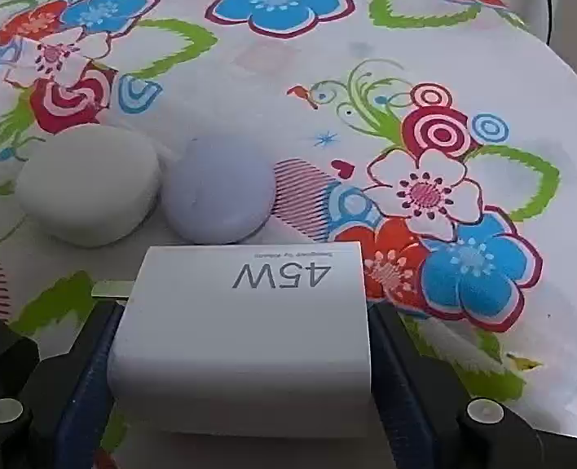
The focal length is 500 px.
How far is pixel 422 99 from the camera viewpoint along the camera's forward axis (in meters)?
0.195

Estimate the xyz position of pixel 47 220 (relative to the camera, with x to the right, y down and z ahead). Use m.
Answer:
(-0.081, -0.004, 0.157)

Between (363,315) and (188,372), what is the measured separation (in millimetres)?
39

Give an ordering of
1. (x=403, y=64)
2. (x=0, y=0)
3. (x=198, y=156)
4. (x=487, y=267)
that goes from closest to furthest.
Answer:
1. (x=487, y=267)
2. (x=198, y=156)
3. (x=403, y=64)
4. (x=0, y=0)

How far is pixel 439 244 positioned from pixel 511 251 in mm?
24

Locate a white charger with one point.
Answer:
(242, 345)

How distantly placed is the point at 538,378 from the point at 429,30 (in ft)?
0.574

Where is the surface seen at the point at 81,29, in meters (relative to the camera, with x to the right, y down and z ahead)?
(-0.123, -0.121, 0.264)

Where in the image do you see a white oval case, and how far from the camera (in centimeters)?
[89,183], 15.9 centimeters

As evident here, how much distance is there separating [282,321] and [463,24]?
198 mm

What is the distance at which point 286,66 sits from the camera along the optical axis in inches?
8.56

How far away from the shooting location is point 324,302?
110 millimetres

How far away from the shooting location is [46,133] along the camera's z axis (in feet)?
0.675

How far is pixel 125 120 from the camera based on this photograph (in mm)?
203

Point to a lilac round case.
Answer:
[219, 190]

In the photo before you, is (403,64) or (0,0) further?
(0,0)

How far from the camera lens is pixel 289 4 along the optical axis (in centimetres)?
25.5

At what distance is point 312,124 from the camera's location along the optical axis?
0.630ft

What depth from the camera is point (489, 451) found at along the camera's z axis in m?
0.071

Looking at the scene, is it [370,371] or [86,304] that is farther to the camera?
[86,304]
